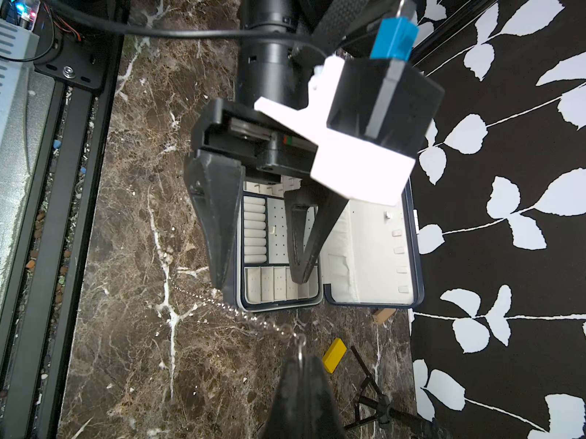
Input: Please estimate how far point (325,144) lies from point (28,33).
Options: 898 mm | 481 mm | 258 mm | 1674 mm
Output: 481 mm
Input: How much distance lies between point (175,201) and point (17,16), point to point?
Options: 586 mm | 138 mm | 285 mm
Output: 285 mm
Input: What's the camera's distance to point (325,144)?
Options: 64 mm | 142 mm | 96 mm | 211 mm
Output: 96 mm
Input: Where along the depth axis is point (175,201), counting from the camera?
Options: 405 mm | 124 mm | 732 mm | 224 mm
Output: 405 mm
Input: How far is it from point (476,246) over to point (390,365)?
Options: 211 mm | 539 mm | 337 mm
Output: 337 mm
